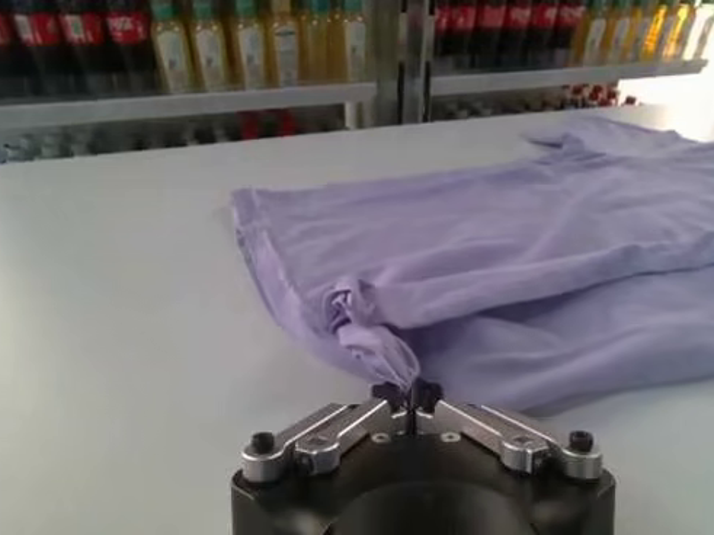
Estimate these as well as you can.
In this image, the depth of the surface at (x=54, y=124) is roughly 90.2 cm.
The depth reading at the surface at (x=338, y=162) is 47.5 cm.
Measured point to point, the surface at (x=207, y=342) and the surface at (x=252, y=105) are 82.6 cm apart.
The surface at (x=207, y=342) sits 26.3 cm from the camera.
